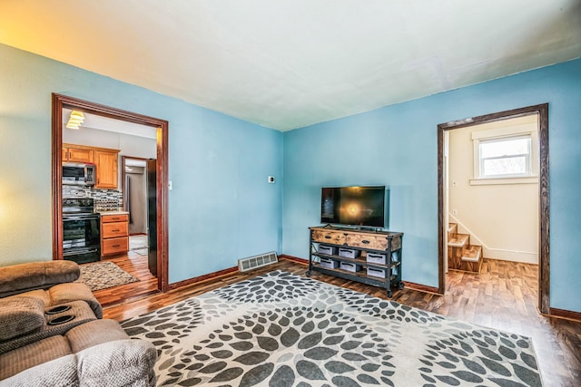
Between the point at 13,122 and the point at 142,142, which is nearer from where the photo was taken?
the point at 13,122

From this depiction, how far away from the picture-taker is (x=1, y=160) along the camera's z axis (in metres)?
2.21

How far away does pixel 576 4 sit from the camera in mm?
1741

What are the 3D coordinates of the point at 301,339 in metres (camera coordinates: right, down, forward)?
(0.10, 1.28, 2.17)

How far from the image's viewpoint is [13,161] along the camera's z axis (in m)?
2.27

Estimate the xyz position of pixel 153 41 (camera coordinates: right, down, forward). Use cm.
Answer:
(-118, -131, 213)

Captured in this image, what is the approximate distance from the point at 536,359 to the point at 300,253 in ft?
10.9

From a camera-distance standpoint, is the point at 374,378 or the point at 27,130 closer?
the point at 374,378

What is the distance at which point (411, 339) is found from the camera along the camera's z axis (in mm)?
2168

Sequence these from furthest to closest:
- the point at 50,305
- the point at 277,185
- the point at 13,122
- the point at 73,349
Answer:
the point at 277,185, the point at 13,122, the point at 50,305, the point at 73,349

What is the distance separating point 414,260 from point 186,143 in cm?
361

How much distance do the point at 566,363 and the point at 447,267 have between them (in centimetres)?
241

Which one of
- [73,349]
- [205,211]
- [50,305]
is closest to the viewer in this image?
[73,349]

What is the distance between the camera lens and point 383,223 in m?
3.47

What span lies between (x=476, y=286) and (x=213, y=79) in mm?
4400

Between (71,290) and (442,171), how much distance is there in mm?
4007

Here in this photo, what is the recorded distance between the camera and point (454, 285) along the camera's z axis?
356 cm

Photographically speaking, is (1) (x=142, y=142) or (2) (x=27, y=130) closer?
(2) (x=27, y=130)

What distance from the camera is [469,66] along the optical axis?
2.57m

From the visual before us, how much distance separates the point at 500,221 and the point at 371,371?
4.71 m

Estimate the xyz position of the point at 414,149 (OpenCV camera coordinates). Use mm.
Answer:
(1720, -605, 3439)

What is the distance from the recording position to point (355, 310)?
272 centimetres

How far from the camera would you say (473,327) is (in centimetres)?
237
